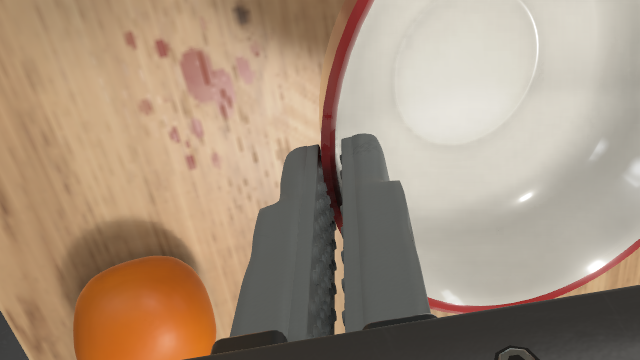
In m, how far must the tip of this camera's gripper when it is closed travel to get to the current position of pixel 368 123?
0.041

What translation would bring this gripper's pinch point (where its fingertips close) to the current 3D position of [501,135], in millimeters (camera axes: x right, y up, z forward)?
(70, 15, 61)

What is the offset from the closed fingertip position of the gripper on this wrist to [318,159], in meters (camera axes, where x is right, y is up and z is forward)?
(-0.006, 0.002, -0.012)

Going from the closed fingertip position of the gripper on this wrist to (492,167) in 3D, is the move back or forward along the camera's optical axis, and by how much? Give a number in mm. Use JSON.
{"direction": "forward", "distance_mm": 61}

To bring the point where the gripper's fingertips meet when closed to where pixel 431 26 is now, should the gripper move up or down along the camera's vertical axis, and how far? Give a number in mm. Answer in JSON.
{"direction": "up", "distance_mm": 52}

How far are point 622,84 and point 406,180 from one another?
9.1 centimetres

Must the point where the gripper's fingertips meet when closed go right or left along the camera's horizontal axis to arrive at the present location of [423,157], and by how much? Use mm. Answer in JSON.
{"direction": "right", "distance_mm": 36}

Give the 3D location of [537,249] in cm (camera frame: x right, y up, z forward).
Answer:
(8.4, -2.7, 20.0)

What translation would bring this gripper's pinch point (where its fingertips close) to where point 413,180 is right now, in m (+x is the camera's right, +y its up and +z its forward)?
(0.032, -0.003, 0.051)

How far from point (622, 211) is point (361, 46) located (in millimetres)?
118

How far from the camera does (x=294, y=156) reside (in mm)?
143

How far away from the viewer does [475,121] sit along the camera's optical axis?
0.686 feet

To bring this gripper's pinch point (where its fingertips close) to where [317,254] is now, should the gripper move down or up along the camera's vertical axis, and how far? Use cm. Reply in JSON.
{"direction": "down", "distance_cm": 1.9}

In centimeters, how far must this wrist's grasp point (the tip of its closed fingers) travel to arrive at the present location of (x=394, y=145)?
5.2

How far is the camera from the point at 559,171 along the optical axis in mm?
212

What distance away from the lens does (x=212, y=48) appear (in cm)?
26.7

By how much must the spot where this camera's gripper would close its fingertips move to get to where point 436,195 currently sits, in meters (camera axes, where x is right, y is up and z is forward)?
(0.042, -0.009, 0.055)

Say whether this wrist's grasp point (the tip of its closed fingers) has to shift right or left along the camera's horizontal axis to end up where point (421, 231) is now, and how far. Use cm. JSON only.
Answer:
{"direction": "right", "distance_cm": 3.4}

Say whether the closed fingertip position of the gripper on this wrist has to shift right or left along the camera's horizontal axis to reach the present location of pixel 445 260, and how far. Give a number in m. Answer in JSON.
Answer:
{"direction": "right", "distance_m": 0.041}

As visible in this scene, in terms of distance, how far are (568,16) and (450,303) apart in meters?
0.116
